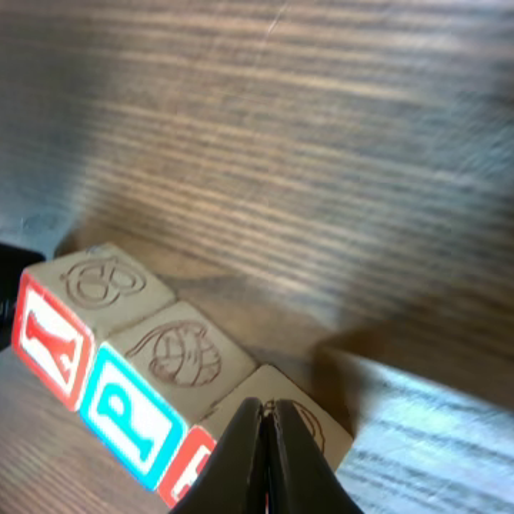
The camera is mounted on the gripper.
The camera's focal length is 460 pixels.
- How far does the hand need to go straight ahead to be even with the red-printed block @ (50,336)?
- The approach-axis offset between the TCP and the red-printed block @ (50,336) is 2.8 cm.
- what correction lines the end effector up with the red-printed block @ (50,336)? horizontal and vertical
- Depth aside, aligning with the red-printed block @ (50,336) needs a move of 5.5 cm left and 0.2 cm up.
